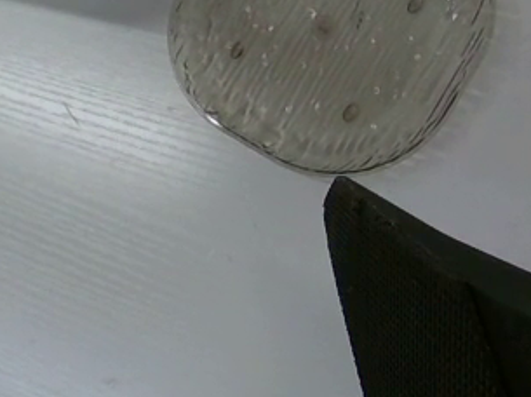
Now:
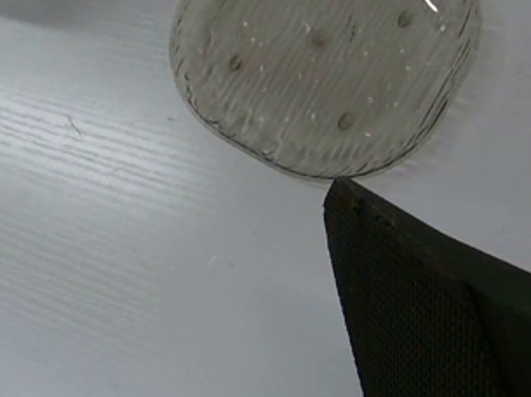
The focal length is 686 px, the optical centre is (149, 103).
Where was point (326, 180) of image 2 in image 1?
[328, 175]
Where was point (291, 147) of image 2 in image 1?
[293, 139]
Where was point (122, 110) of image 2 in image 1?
[120, 99]
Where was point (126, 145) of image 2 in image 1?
[124, 135]
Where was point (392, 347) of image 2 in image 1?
on the gripper
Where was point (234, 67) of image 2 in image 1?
[235, 54]
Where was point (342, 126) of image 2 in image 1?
[346, 117]
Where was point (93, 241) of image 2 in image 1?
[90, 233]
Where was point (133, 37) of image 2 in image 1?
[131, 23]
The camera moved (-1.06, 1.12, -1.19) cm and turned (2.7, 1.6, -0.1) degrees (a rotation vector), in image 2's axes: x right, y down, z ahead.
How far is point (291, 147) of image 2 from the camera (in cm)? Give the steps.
Match in image 1: (293, 139)
Lens distortion: small
With the camera's turn undone = (293, 139) rotated by (-2.7, -1.6, 0.1) degrees = (273, 171)
Parallax in y = 171 - 147 = 24 px
Pixels from centre = 171 - 103 = 68 px
Depth = (focal length * move down - pixels from centre * move ahead) / parallax = (686 * 1.12 - 68 * (-1.19)) / 24 = (768.32 - (-80.92)) / 24 = 849.24 / 24 = 35.4 cm
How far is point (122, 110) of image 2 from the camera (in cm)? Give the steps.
Match in image 1: (120, 99)
Lens distortion: small
With the camera's turn undone = (120, 99) rotated by (-2.7, -1.6, 0.1) degrees = (101, 131)
Parallax in x = 101 - 122 = -21 px
Pixels from centre = 101 - 149 = -48 px
Depth = (focal length * move right - pixels from centre * move ahead) / parallax = (686 * (-1.06) - (-48) * (-1.19)) / (-21) = (-727.16 - 57.12) / (-21) = -784.28 / (-21) = 37.3 cm
